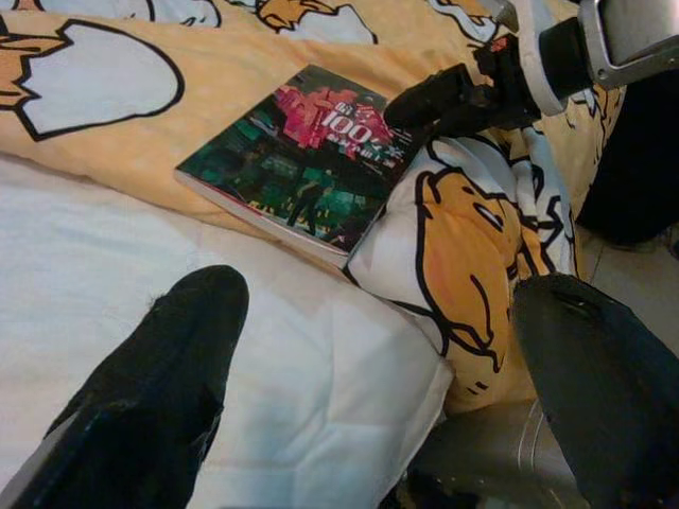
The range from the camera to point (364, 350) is 28.9 centimeters.
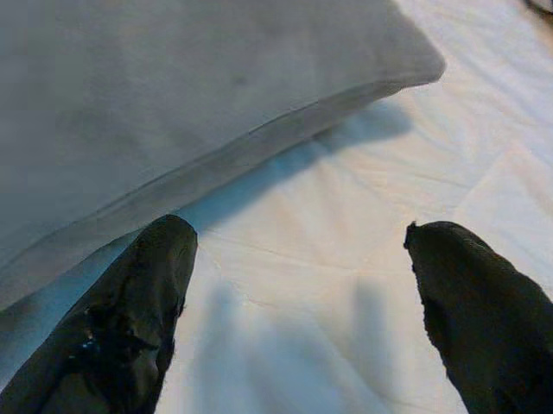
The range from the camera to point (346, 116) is 21.0 centimeters.
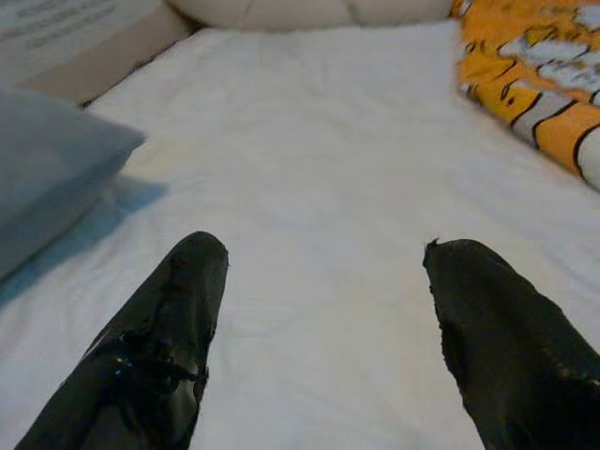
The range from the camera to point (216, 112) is 59.0 centimeters.
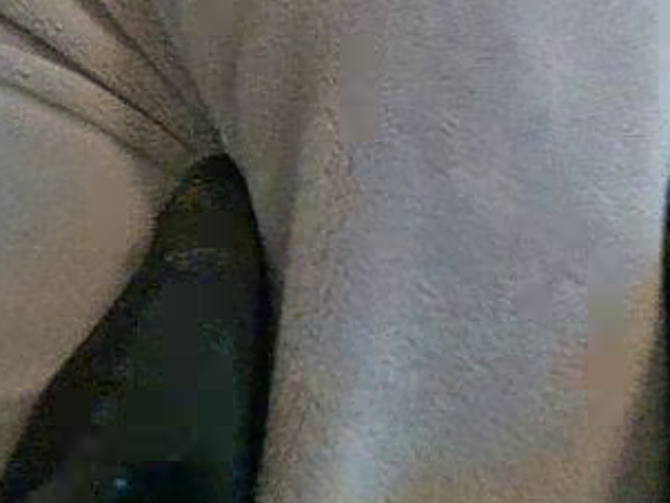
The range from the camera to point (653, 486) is 7.5 centimeters.
